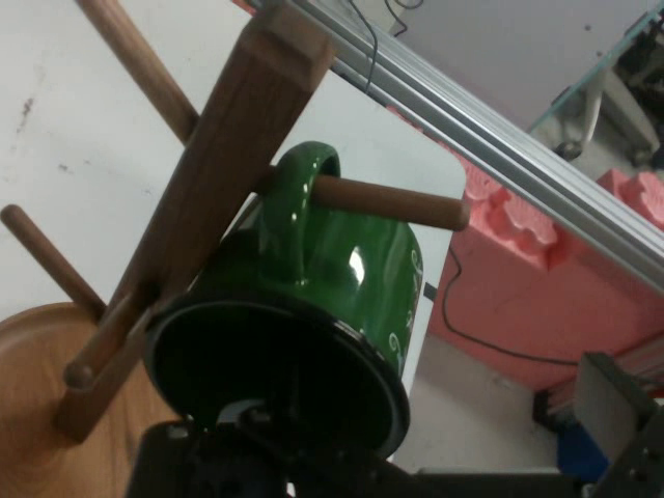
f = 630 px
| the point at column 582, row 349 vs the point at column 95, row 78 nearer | the point at column 95, row 78 |
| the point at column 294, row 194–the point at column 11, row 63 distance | 17.0 inches |
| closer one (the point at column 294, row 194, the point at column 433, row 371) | the point at column 294, row 194 |
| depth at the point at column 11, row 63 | 20.0 inches |
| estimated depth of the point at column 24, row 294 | 16.5 inches |
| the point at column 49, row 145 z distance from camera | 19.1 inches |
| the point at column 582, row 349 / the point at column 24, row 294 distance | 43.0 inches |
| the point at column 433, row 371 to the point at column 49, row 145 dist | 37.9 inches |
